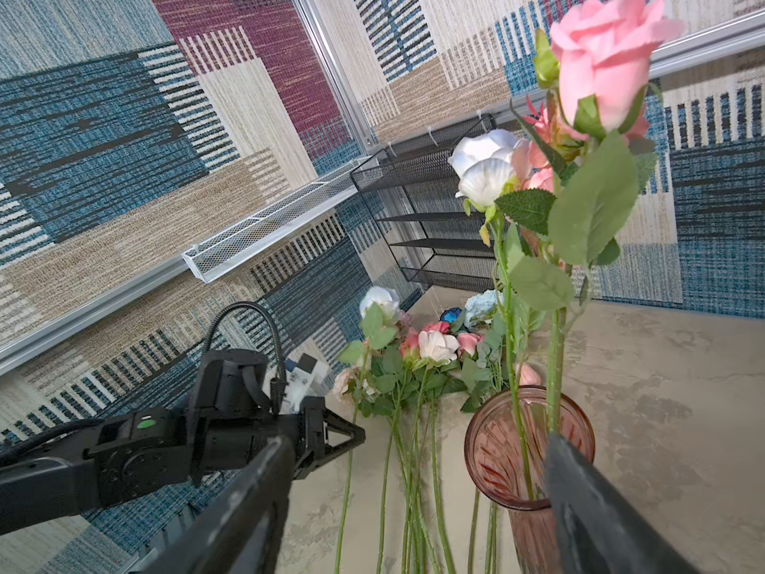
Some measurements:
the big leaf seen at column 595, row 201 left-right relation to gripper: Right.
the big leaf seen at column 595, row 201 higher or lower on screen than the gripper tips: Higher.
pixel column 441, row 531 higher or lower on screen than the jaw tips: Lower.
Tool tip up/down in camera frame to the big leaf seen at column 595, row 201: Up.
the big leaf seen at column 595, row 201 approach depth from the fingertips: 13.3 cm.
